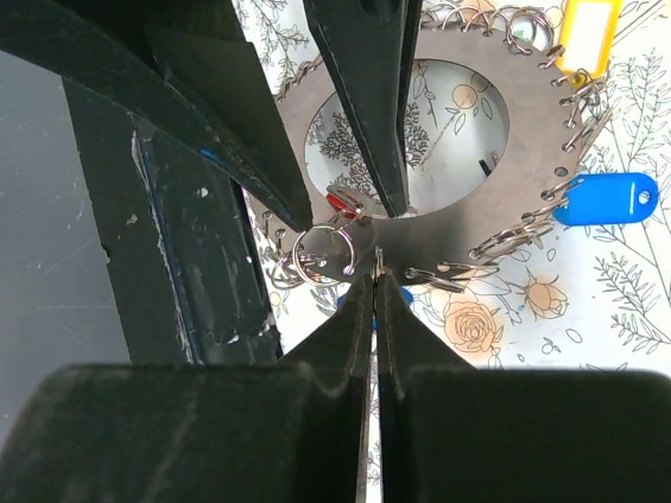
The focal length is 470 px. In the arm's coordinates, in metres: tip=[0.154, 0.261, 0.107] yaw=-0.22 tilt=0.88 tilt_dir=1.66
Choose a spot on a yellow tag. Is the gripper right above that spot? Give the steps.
Yellow tag: pixel (595, 2)
Where the gripper would land: (443, 256)
Error right in the picture ≈ 0.067 m
Error up in the picture ≈ 0.115 m
Picture right, in the arm's axes = (cos(yaw), sin(yaw)) = (cos(-0.22), sin(-0.22)) = (0.976, -0.218)
Picture up, in the arm's axes = (-sin(yaw), cos(yaw)) = (0.218, 0.976)
Move = error right × picture right + error up × picture up = 0.067 × (0.976, -0.218) + 0.115 × (0.218, 0.976) = (0.090, 0.098) m
Goal = tip + move = (0.154, 0.261) + (0.090, 0.098) = (0.244, 0.359) m
Distance to move = √(0.090² + 0.098²) = 0.133 m
Lined up (within 0.02 m)? 0.133 ≥ 0.02, so no
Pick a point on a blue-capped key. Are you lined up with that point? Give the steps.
Blue-capped key: pixel (621, 197)
Where the gripper would land: (443, 256)
Error right in the picture ≈ 0.078 m
Error up in the picture ≈ 0.030 m
Picture right, in the arm's axes = (cos(yaw), sin(yaw)) = (cos(-0.22), sin(-0.22)) = (0.976, -0.218)
Picture up, in the arm's axes = (-sin(yaw), cos(yaw)) = (0.218, 0.976)
Move = error right × picture right + error up × picture up = 0.078 × (0.976, -0.218) + 0.030 × (0.218, 0.976) = (0.083, 0.012) m
Goal = tip + move = (0.154, 0.261) + (0.083, 0.012) = (0.237, 0.273) m
Distance to move = √(0.083² + 0.012²) = 0.084 m
Lined up (within 0.02 m)? 0.084 ≥ 0.02, so no
